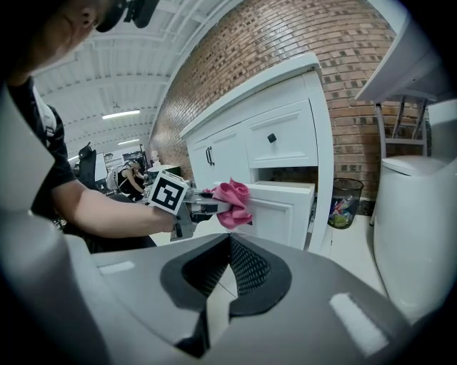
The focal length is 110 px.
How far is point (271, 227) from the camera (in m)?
0.259
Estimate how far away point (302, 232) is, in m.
0.200
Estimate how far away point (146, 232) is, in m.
0.194
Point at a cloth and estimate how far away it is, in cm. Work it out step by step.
Location: (231, 202)
Edges: (223, 182), (242, 224)
Size in pixels = √((242 - 223)² + (224 - 182)²) = 46 px
Real size ≈ 11.6 cm
Distance from the camera = focal length · real size / size in pixels = 110 · 11.6 / 46 = 27.7 cm
